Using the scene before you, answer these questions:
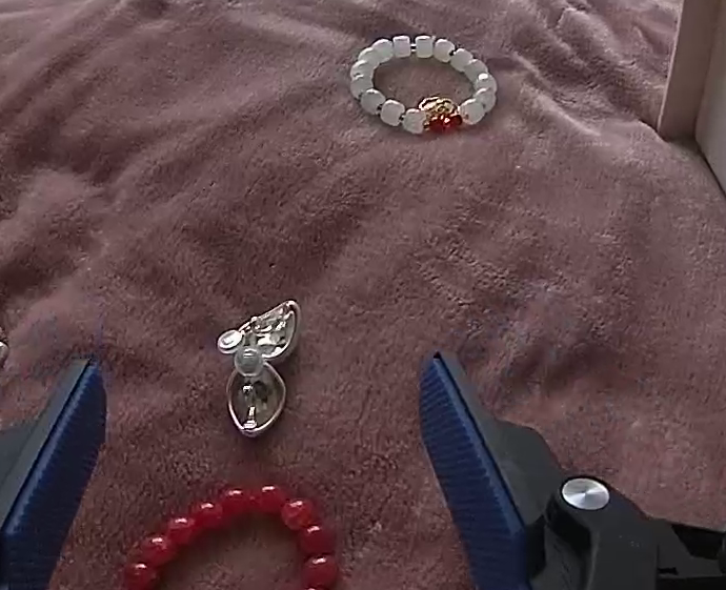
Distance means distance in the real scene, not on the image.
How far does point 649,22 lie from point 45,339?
0.33 m

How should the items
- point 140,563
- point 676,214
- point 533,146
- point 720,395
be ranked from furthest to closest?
point 533,146, point 676,214, point 720,395, point 140,563

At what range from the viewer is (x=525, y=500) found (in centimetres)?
8.4

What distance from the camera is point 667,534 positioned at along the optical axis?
8.1 centimetres

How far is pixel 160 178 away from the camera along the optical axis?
0.822 ft

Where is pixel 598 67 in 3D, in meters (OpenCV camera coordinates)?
(0.118, -0.106, 0.289)

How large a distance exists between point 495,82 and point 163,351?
184 millimetres

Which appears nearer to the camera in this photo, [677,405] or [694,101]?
[677,405]

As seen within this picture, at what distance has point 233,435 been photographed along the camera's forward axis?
0.663 feet

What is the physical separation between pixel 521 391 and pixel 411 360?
3.8 cm

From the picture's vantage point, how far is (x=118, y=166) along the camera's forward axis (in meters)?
0.26

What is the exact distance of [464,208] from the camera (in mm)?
240

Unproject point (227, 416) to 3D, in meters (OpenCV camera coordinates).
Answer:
(-0.043, 0.040, 0.205)

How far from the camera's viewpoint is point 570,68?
0.952 ft

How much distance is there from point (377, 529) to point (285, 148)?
0.499 ft

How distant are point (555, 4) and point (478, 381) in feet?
0.70

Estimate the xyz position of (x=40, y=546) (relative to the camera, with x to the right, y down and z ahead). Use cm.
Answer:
(-4.3, 3.7, 7.8)

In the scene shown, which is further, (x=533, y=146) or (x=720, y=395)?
(x=533, y=146)

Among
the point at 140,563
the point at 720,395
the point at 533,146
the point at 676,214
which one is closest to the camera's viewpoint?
the point at 140,563

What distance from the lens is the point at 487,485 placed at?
0.09 meters

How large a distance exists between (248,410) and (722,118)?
222 millimetres

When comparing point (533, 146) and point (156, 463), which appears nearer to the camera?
point (156, 463)

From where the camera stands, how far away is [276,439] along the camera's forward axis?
0.20 metres
